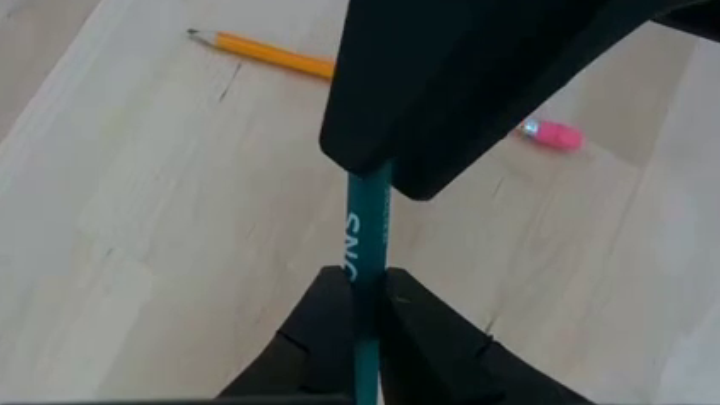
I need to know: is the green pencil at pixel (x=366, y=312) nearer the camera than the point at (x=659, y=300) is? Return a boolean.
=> true
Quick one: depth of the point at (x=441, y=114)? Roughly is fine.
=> 9 cm
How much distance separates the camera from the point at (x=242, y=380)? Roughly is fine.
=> 6 cm
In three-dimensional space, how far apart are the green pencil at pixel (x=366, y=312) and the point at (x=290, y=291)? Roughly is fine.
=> 18 cm
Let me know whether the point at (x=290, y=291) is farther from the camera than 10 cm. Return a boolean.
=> true
